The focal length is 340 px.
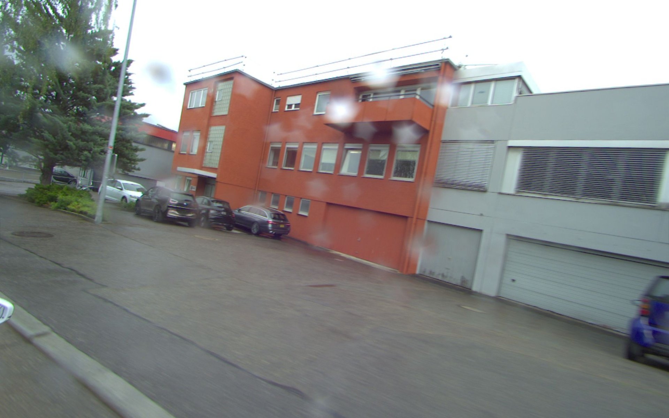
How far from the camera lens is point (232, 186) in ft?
75.4

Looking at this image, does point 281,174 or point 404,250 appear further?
point 281,174

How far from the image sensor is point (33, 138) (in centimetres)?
1437

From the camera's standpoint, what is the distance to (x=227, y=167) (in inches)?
888

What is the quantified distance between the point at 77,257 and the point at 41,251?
0.80 meters

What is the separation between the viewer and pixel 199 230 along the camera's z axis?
15.4 meters

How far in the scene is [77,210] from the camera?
12.1m

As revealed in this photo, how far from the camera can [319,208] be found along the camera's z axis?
20.0m

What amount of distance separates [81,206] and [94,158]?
324 centimetres

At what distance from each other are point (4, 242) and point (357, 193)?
13.8 meters

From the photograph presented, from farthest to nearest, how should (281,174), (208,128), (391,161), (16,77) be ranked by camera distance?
(208,128)
(281,174)
(391,161)
(16,77)

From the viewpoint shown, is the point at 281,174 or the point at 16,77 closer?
the point at 16,77

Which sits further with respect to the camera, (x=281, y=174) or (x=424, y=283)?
(x=281, y=174)

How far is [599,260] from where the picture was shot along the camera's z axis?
11.9 meters

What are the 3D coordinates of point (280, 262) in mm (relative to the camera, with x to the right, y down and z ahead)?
(-1523, 1174, 9474)

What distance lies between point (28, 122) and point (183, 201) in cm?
598

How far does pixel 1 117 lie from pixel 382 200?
15.7 meters

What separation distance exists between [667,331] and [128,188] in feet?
81.6

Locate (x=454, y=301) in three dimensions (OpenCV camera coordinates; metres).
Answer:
(3.31, 2.25, 9.62)

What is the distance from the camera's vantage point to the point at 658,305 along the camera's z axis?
226 inches

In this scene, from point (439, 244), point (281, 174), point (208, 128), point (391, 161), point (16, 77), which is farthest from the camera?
point (208, 128)

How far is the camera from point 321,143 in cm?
2044

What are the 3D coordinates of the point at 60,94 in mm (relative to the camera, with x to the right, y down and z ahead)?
(-10751, -4644, 13432)
